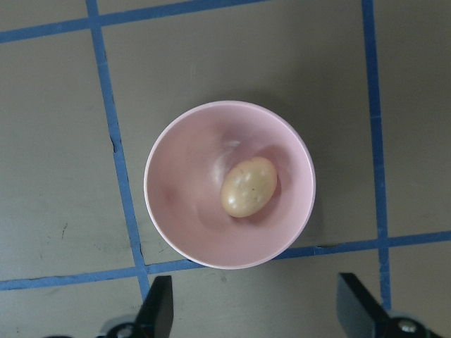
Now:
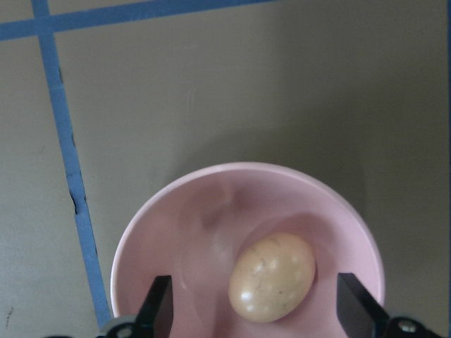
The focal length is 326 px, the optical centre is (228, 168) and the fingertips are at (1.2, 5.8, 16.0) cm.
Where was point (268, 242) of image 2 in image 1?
[246, 161]
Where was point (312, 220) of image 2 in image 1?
[276, 150]
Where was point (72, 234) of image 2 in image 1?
[111, 167]
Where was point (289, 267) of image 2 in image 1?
[259, 177]
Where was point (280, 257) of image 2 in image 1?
[253, 170]
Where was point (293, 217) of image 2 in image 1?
[264, 149]
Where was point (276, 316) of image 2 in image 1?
[251, 211]
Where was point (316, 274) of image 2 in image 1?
[278, 187]
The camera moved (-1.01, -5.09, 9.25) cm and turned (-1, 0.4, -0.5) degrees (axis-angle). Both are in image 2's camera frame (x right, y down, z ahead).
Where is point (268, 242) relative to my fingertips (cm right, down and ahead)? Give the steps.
Match in image 1: (246, 161)
Lens distortion: small
Corrected for the turn = (246, 161) rotated by (1, -0.4, 0.5) degrees = (244, 155)
Parallax in y = 155 - 242 = -87 px
Pixels from centre = 155 - 168 = -13 px
Depth = (focal length * move down - pixels from centre * move ahead) / parallax = (326 * (-5.09) - (-13) * 9.25) / (-87) = (-1659.34 - (-120.25)) / (-87) = -1539.09 / (-87) = 17.7 cm
Right of the camera = (x - centre x) * depth / focal length = (268 - 228) * 17.7 / 326 = 2.2 cm
Down from the camera = (y - centre y) * depth / focal length = (242 - 168) * 17.7 / 326 = 4.0 cm
Offset = (right, down, depth) - fingertips = (2.2, 4.0, 17.7) - (1.2, 5.8, 16.0) = (1.0, -1.8, 1.7) cm
Between the fingers? no
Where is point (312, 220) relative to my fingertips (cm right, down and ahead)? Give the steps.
Match in image 1: (276, 150)
Lens distortion: small
Corrected for the turn = (276, 150) rotated by (1, -0.4, 0.5) degrees = (274, 145)
Parallax in y = 145 - 220 = -75 px
Pixels from centre = 145 - 168 = -23 px
Depth = (focal length * move down - pixels from centre * move ahead) / parallax = (326 * (-5.09) - (-23) * 9.25) / (-75) = (-1659.34 - (-212.75)) / (-75) = -1446.59 / (-75) = 19.3 cm
Right of the camera = (x - centre x) * depth / focal length = (312 - 228) * 19.3 / 326 = 5.0 cm
Down from the camera = (y - centre y) * depth / focal length = (220 - 168) * 19.3 / 326 = 3.1 cm
Offset = (right, down, depth) - fingertips = (5.0, 3.1, 19.3) - (1.2, 5.8, 16.0) = (3.8, -2.7, 3.3) cm
Between the fingers? no
